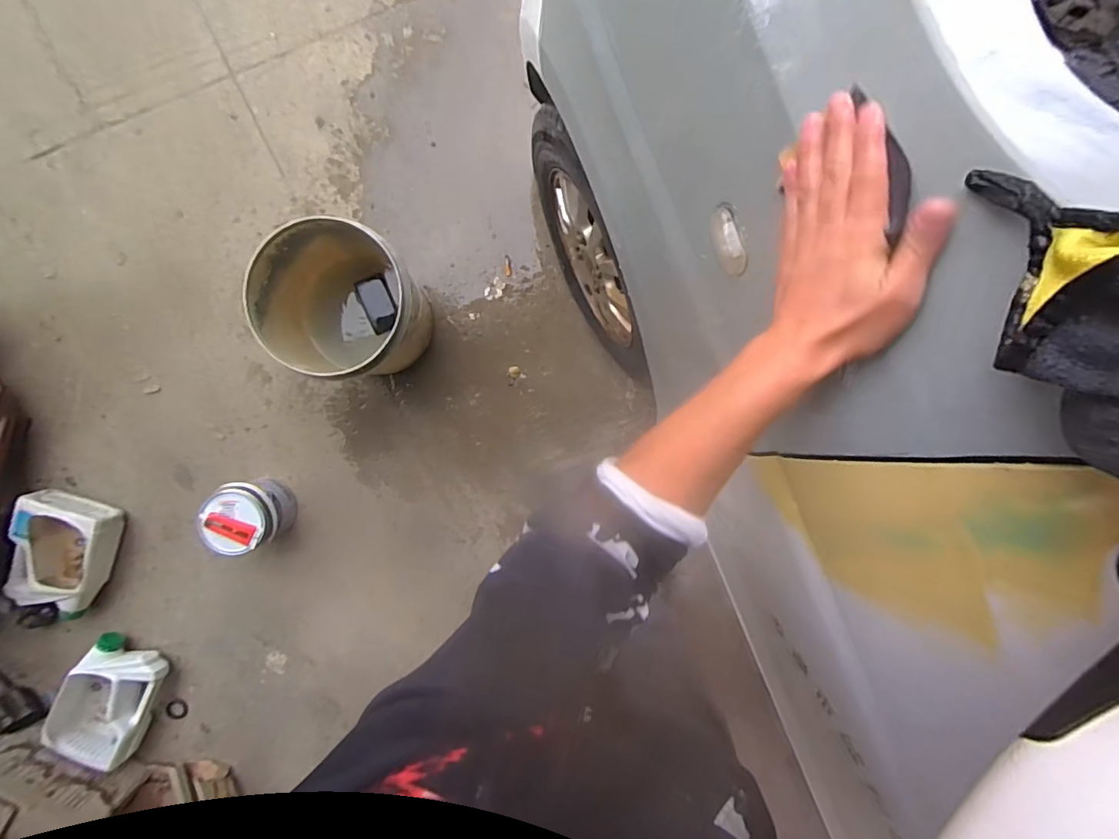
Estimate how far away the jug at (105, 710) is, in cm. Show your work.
Opposite edges: (126, 637), (67, 760)
Actual size ~ 35.8 cm
Size in pixels = sqrt((126 - 67)**2 + (760 - 637)**2) = 136 px
Focal length ~ 510 px
Depth = focal length * actual size / size in pixels = 510 * 35.8 / 136 = 134.2 cm
